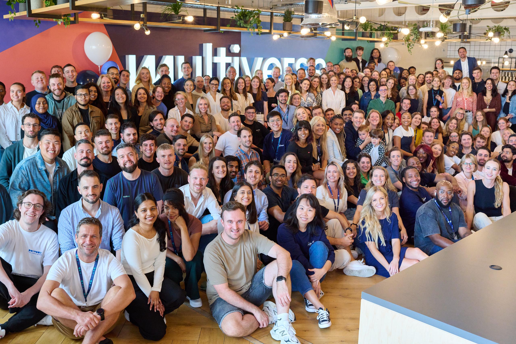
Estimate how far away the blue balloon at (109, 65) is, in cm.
795.3
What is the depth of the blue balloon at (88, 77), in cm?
735.9
